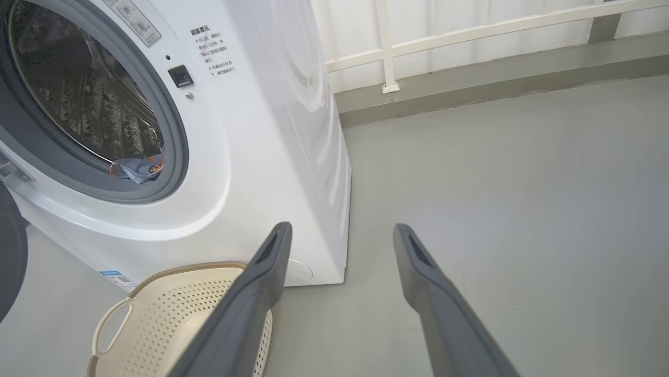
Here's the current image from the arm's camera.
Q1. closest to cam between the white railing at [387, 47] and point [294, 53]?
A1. point [294, 53]

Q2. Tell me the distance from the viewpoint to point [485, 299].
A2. 43 cm

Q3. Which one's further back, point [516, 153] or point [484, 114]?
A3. point [484, 114]

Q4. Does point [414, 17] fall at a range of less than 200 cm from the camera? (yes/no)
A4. yes

